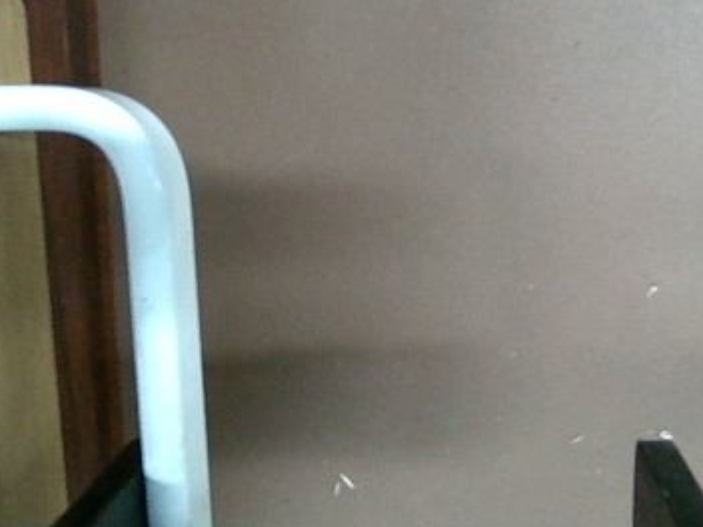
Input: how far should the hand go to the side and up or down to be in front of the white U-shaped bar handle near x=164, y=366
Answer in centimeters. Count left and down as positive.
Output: 3.8, -3.7
